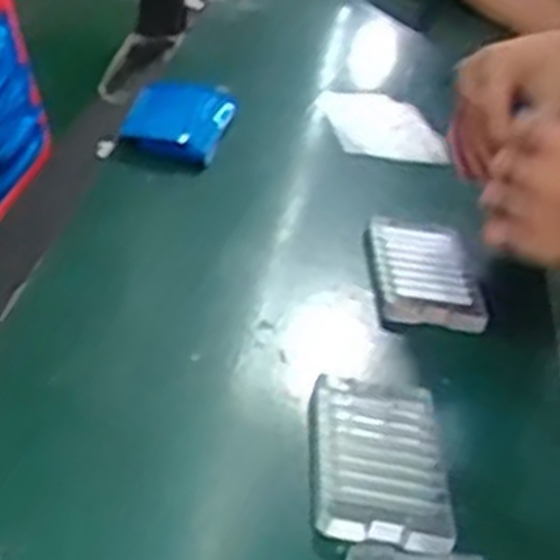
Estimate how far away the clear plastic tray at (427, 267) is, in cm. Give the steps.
Edge pixels: (372, 274), (477, 274)
Physical span ≈ 7.5 cm
Span in the image = 477 − 372 = 105 px
Focal length ≈ 1070 px
Distance from the camera = focal length × physical span / span in the image = 1070 × 7.5 / 105 = 76.4 cm
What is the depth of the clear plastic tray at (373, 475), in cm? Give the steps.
Edge pixels: (382, 383), (382, 542)
Physical span ≈ 8.7 cm
Span in the image = 542 − 383 = 159 px
Distance from the camera = focal length × physical span / span in the image = 1070 × 8.7 / 159 = 58.5 cm
